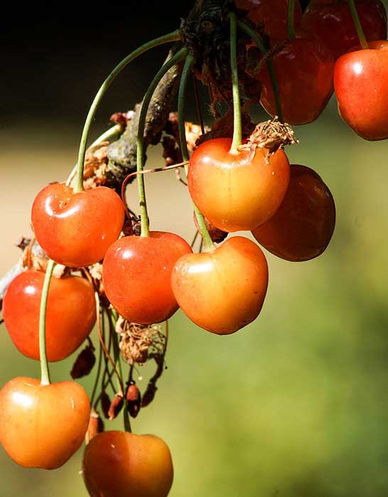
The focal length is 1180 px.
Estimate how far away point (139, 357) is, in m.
0.317
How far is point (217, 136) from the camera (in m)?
0.255
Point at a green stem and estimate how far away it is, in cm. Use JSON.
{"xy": [185, 144], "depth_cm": 26.4}
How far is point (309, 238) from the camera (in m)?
0.266
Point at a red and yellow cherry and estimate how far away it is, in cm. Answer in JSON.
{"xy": [236, 184], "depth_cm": 24.0}
